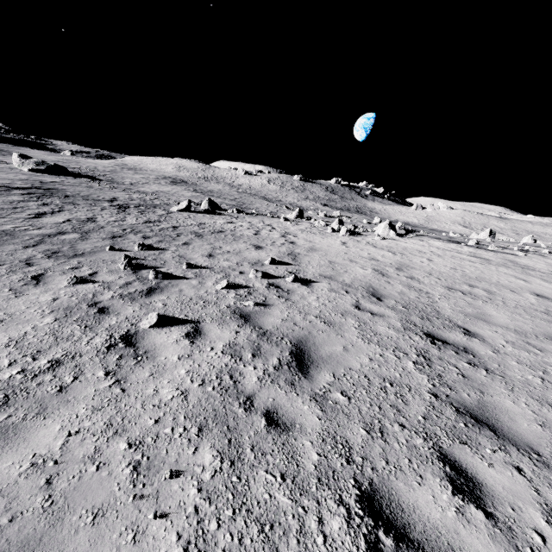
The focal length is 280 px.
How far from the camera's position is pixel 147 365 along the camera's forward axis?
3.99m

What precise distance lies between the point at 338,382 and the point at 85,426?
316 centimetres

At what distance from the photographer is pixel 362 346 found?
511cm

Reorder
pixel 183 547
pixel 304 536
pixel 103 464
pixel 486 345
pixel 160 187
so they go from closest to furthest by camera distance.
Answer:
1. pixel 183 547
2. pixel 304 536
3. pixel 103 464
4. pixel 486 345
5. pixel 160 187

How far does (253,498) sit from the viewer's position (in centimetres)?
245

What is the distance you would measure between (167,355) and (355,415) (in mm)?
2836

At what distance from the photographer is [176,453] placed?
9.05 feet

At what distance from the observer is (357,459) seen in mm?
2920

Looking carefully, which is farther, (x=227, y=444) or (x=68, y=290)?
(x=68, y=290)

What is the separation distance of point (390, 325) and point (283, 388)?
331 centimetres

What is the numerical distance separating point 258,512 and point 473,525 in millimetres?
1898

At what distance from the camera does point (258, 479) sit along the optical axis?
261 cm

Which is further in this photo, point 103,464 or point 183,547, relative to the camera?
point 103,464

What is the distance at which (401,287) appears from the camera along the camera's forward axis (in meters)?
8.68

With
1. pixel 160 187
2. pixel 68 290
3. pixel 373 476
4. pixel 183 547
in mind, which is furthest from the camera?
pixel 160 187

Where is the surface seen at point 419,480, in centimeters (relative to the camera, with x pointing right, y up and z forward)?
(144, -206, 277)

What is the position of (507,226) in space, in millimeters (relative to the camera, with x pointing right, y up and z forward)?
(58210, 12466, 69375)

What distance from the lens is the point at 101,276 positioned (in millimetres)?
7219

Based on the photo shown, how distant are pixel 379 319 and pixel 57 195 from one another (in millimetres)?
27975

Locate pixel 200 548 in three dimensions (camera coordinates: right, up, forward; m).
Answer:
(-0.57, -2.05, 2.07)

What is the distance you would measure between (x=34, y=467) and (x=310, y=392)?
2964 millimetres

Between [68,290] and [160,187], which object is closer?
[68,290]

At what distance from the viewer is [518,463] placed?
308 cm
